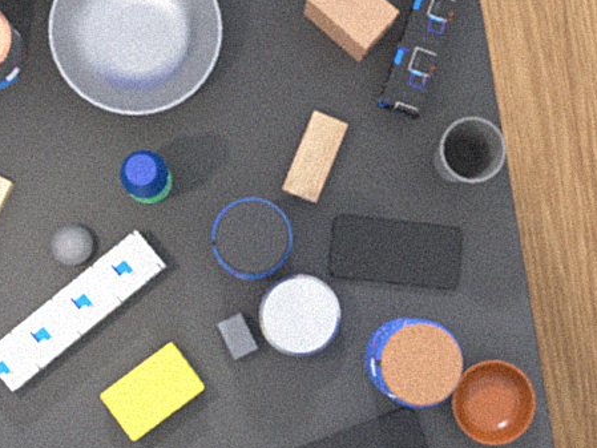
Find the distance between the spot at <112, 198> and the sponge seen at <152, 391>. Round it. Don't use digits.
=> Twenty-one centimetres
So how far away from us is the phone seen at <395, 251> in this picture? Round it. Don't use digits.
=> One hundred forty-four centimetres
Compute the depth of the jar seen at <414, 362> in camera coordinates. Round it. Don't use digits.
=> One hundred thirty-one centimetres
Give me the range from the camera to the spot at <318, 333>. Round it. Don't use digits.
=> One hundred forty-one centimetres
